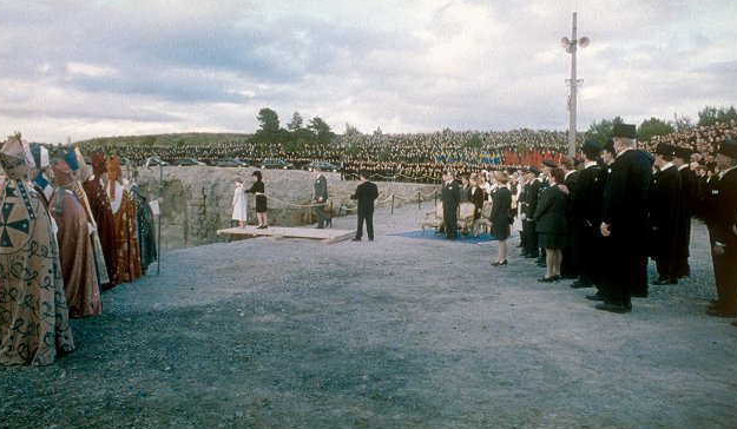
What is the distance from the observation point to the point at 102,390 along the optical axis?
4.17 m

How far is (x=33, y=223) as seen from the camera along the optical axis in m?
4.85

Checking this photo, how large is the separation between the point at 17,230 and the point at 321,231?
10389mm

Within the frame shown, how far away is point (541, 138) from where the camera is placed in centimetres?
5335

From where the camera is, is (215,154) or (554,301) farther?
(215,154)

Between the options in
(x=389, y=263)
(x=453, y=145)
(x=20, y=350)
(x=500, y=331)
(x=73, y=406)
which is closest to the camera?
(x=73, y=406)

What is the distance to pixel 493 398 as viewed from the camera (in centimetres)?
399

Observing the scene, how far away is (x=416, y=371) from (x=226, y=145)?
5427 cm

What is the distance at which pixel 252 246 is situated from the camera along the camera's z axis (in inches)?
498

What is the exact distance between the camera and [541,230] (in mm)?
8216

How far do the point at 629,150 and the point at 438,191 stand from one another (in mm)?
20448

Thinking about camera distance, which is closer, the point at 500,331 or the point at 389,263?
the point at 500,331

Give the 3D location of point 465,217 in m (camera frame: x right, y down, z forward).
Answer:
(2.60, 0.08, 14.80)

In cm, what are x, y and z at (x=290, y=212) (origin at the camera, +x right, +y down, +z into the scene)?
(-323, -8, 2271)

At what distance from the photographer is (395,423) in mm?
3601

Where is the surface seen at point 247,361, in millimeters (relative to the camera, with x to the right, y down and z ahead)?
(-1071, 1294, 4838)

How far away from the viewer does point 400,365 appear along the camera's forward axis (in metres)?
4.71

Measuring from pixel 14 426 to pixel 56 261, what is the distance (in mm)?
1769

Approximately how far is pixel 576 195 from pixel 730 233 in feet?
7.22

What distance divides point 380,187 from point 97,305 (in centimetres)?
2354

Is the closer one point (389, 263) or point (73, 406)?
point (73, 406)

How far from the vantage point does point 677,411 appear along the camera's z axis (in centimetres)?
374

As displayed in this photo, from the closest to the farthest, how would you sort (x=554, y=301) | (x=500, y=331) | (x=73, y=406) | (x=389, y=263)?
(x=73, y=406), (x=500, y=331), (x=554, y=301), (x=389, y=263)
